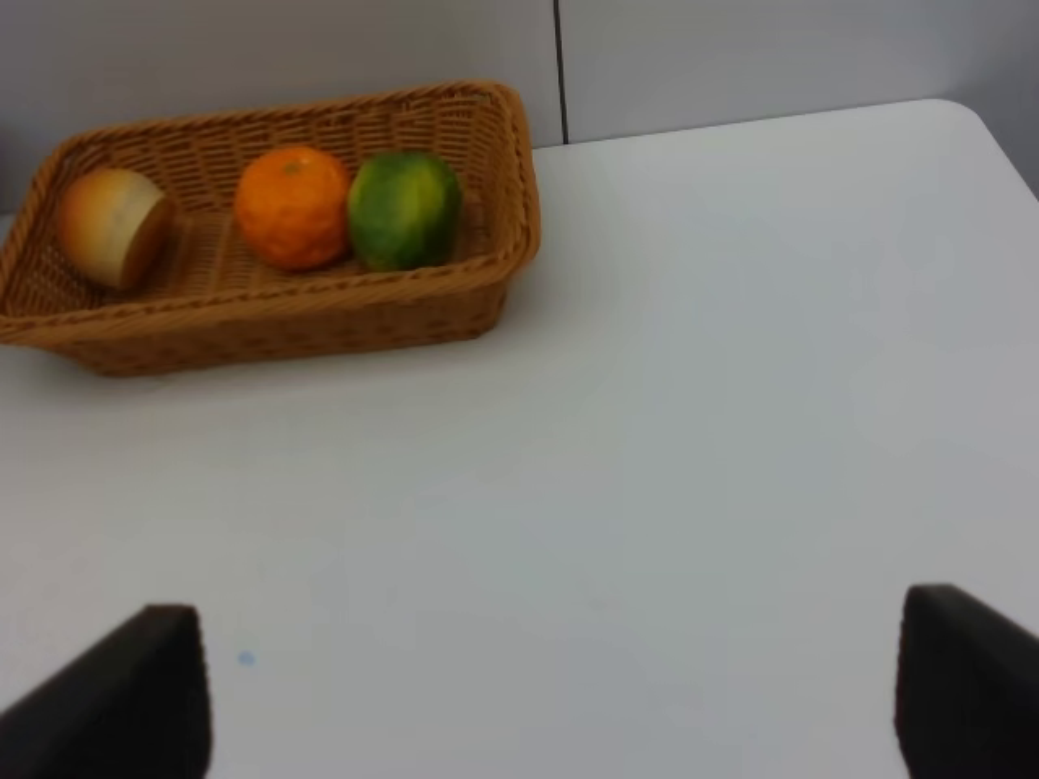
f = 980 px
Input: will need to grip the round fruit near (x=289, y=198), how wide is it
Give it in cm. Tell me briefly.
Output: Width-wise, the round fruit near (x=289, y=198) comes in at 6.5 centimetres.
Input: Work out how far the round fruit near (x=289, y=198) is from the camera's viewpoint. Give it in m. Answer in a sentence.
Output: From the viewpoint of this photo, the round fruit near (x=289, y=198) is 0.566 metres away.
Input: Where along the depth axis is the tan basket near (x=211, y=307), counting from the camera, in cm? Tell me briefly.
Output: The tan basket near (x=211, y=307) sits 50.1 centimetres from the camera.
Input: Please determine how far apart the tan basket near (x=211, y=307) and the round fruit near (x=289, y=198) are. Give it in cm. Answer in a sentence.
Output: A straight line from the tan basket near (x=211, y=307) to the round fruit near (x=289, y=198) would be 9.8 centimetres long.
